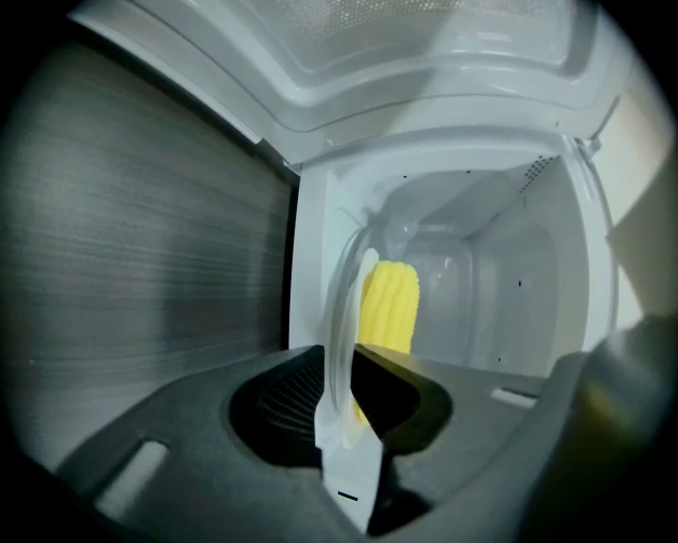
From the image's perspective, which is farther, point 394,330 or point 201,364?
point 394,330

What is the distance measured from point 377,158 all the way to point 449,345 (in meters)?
0.348

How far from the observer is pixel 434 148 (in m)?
0.085

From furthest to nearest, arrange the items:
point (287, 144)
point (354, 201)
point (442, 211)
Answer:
1. point (442, 211)
2. point (354, 201)
3. point (287, 144)

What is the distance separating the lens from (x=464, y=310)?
10.46 inches

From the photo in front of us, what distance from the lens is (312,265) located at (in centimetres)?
11.6

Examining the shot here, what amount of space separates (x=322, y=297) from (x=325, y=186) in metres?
0.085

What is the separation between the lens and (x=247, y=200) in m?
0.099

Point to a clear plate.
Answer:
(343,318)

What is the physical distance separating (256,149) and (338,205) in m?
0.079

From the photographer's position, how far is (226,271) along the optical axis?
0.290ft

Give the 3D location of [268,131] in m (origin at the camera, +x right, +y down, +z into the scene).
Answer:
(-0.047, -0.094, 0.083)

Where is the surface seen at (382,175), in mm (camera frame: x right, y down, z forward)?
(37, -80, 122)

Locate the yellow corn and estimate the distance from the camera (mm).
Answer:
(388, 308), 125 mm

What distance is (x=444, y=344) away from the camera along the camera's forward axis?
0.280 metres

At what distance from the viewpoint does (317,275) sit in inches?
4.51

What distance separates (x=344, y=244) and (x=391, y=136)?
92 millimetres

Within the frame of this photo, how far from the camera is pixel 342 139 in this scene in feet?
0.304

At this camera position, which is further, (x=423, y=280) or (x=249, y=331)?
(x=423, y=280)
